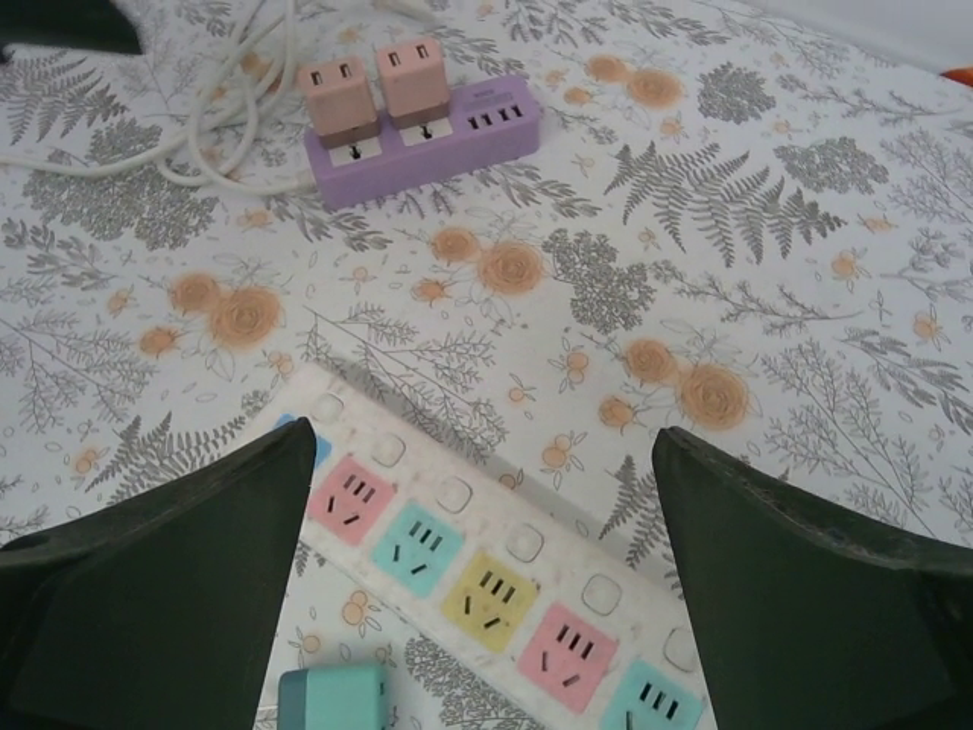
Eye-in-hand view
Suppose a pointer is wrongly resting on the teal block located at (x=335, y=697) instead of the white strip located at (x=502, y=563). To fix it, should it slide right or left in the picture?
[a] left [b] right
b
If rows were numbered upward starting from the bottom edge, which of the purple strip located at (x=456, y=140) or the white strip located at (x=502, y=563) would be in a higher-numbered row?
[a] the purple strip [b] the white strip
a
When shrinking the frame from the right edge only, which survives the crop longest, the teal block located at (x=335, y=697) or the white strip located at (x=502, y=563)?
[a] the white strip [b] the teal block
b
